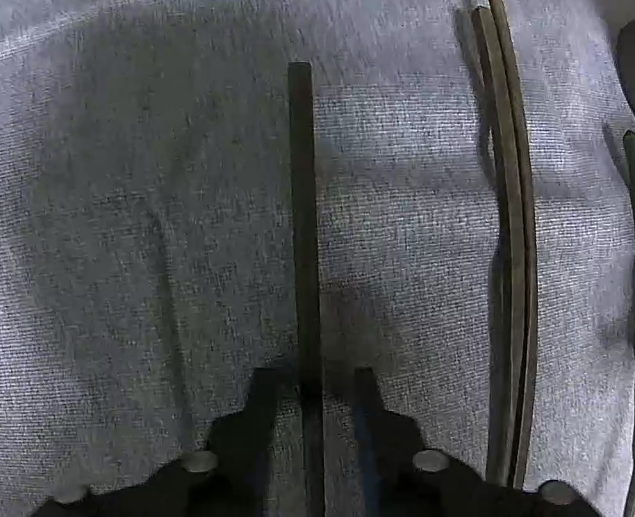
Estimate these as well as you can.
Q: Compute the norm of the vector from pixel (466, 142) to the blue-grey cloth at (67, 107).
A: My estimate is 0.130 meters.
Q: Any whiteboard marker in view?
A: no
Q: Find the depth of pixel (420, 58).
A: It's roughly 0.131 meters from the lens.
